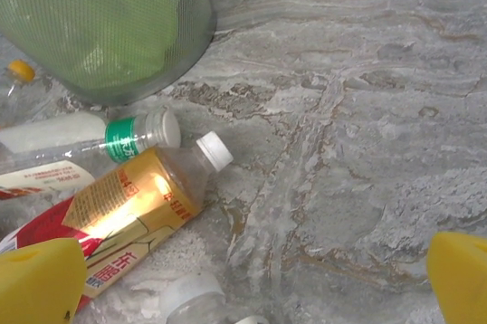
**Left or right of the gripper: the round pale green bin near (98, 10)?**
Left

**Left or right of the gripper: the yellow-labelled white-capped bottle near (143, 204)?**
Left

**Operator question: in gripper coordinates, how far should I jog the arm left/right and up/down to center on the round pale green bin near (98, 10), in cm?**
13.5 centimetres left; 2.6 centimetres up

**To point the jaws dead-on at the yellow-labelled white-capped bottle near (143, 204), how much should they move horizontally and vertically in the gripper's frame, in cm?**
7.5 centimetres left; 8.5 centimetres down

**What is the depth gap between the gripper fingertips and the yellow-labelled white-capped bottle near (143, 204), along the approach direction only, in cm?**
~12.6 centimetres

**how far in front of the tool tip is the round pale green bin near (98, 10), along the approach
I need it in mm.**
~252 millimetres

